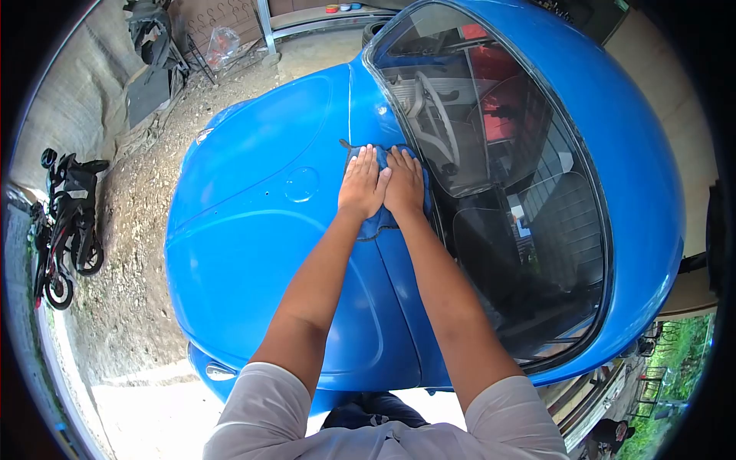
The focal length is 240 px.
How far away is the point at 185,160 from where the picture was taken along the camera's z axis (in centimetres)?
84.8

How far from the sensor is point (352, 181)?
513mm

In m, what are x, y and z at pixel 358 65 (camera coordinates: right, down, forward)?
(-0.028, -0.623, 0.677)

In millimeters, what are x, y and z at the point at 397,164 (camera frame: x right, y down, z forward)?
(71, -165, 500)

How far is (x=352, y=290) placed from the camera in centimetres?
55.6

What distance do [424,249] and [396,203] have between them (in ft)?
0.42

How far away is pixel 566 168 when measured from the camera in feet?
0.89

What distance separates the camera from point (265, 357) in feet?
0.81

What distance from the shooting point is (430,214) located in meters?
0.51

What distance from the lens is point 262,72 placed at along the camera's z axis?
1674 mm

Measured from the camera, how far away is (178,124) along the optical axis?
1.52m

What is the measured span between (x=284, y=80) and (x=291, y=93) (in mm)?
1415

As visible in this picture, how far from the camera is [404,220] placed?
0.46 metres

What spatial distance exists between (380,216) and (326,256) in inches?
7.82

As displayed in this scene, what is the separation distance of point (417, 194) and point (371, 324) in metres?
0.31

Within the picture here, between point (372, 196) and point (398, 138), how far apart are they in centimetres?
19.5

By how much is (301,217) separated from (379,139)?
0.906 ft

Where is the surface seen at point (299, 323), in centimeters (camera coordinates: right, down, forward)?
(-8.6, 11.0, 28.4)
